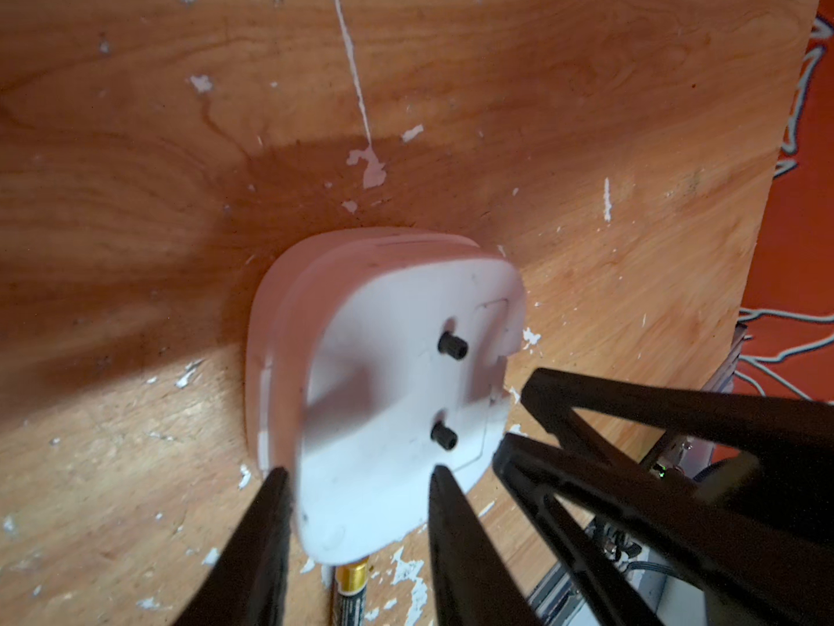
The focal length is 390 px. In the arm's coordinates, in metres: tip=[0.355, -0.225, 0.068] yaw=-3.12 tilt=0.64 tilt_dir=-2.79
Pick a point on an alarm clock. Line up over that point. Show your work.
Alarm clock: pixel (374, 352)
Where the gripper would land: (341, 466)
Gap right in the picture ≈ 0.011 m
Gap up in the picture ≈ 0.027 m
Picture right, in the arm's axes = (cos(yaw), sin(yaw)) = (cos(-3.12), sin(-3.12)) = (-1.000, -0.022)
Picture up, in the arm's axes = (-sin(yaw), cos(yaw)) = (0.022, -1.000)
Move = gap right * picture right + gap up * picture up = 0.011 * (-1.000, -0.022) + 0.027 * (0.022, -1.000) = (-0.010, -0.027) m
Goal = tip + move = (0.355, -0.225) + (-0.010, -0.027) = (0.345, -0.252) m
Length of the move = sqrt((-0.010)^2 + (-0.027)^2) = 0.029 m
Lined up before the move (within 0.02 m)? 0.029 >= 0.02, so no
